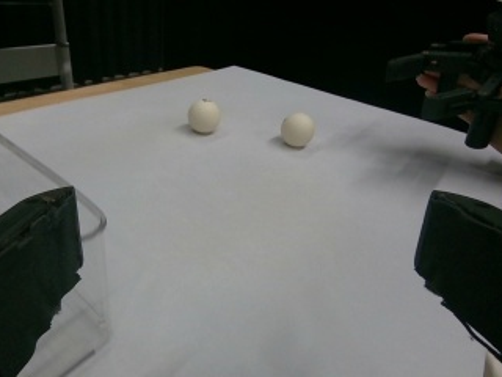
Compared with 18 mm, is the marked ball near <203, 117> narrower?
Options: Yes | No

No

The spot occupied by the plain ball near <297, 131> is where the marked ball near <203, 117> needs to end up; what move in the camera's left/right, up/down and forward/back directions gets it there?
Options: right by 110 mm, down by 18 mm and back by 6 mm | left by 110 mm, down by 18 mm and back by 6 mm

right by 110 mm, down by 18 mm and back by 6 mm

